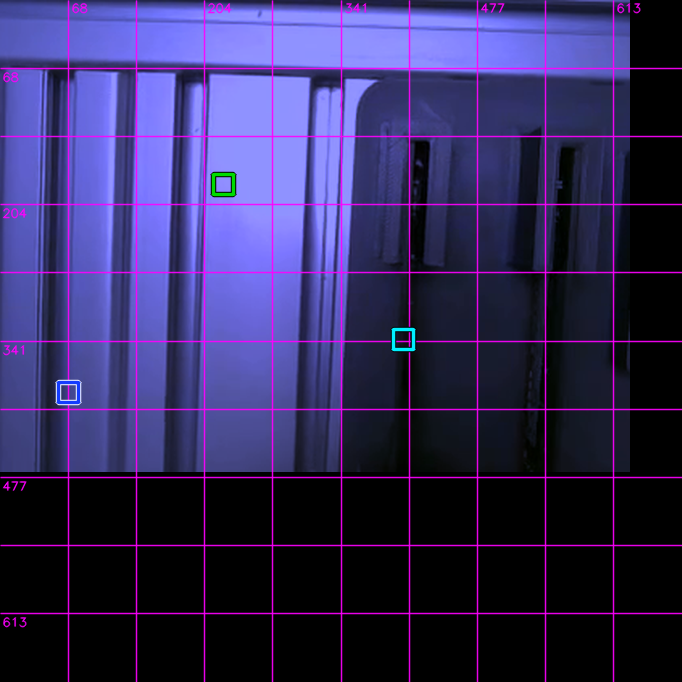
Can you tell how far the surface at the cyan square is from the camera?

Seen from the camera, the surface at the cyan square lies at a depth of 17.0 centimeters.

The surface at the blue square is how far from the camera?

The image puts the surface at the blue square at a depth of 19.0 centimeters.

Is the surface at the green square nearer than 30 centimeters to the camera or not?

Yes.

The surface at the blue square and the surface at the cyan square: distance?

Straight-line distance, the surface at the blue square to the surface at the cyan square: 10.1 centimeters.

